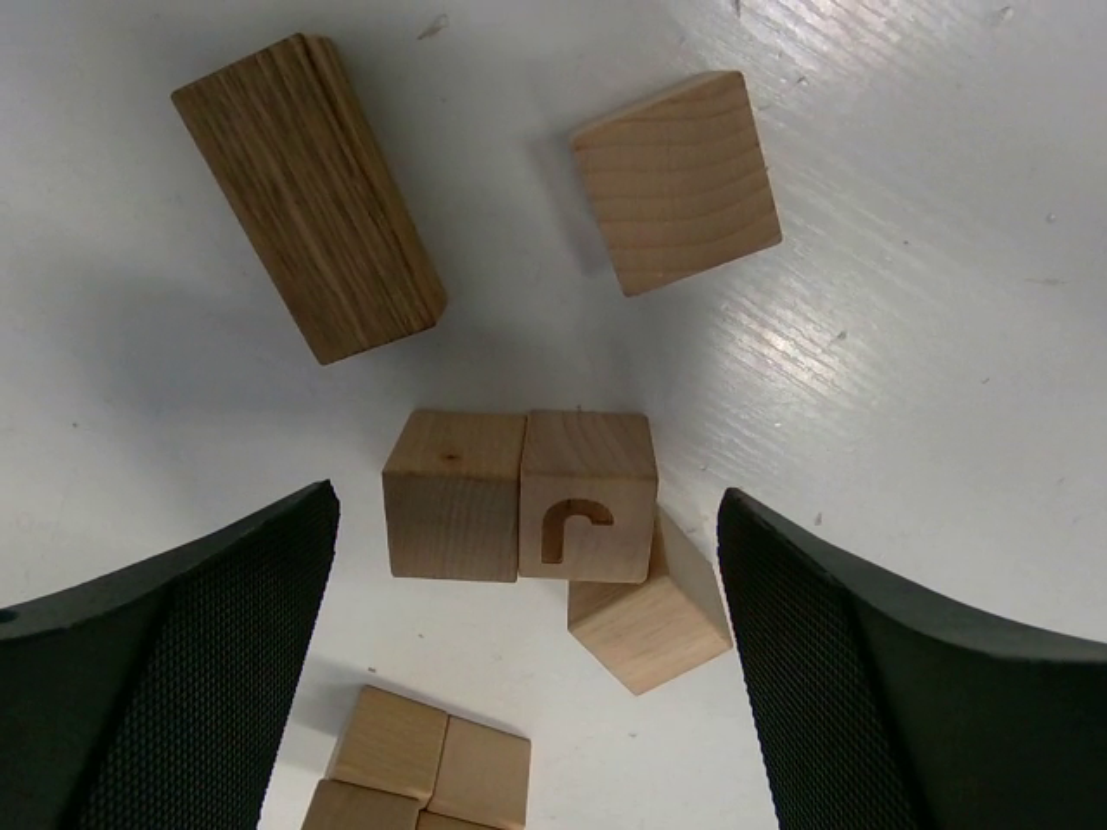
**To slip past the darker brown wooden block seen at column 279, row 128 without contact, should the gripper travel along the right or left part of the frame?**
Right.

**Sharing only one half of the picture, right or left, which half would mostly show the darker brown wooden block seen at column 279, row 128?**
Left.

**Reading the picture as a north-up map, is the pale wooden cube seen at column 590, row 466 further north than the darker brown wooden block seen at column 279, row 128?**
No.

